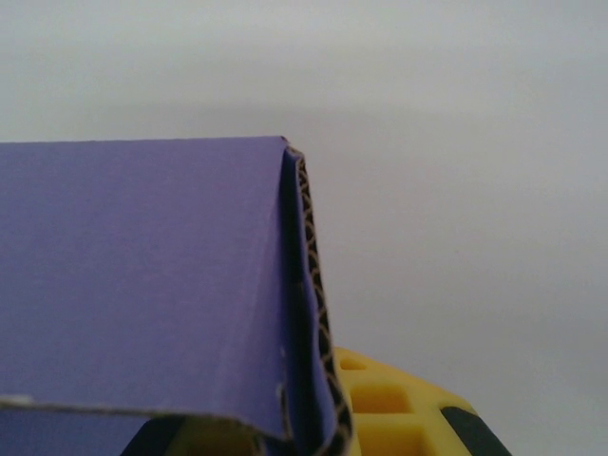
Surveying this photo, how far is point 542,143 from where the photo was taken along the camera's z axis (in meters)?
0.25

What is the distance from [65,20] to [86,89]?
89 mm

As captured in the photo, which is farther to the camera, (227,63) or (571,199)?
(227,63)

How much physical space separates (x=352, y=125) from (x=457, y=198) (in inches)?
3.43

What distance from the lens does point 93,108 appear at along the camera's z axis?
0.28 metres

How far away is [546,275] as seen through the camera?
0.708 feet

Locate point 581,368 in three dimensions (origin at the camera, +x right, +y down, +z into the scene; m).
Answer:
(0.147, 0.075, 0.196)

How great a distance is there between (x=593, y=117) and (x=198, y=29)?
0.31m

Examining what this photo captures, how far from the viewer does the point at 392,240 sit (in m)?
0.23

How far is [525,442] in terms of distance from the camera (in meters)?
0.18

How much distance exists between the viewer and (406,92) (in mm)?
272

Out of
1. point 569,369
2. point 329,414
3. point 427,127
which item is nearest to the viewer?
point 329,414

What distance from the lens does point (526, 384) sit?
0.19 m

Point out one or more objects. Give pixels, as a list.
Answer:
- doubled-over side wall (302, 328)

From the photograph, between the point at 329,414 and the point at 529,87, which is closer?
the point at 329,414

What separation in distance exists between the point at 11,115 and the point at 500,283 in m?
0.37

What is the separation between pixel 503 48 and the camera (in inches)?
11.15

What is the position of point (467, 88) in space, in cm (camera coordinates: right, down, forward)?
(11.9, -10.2, 27.0)
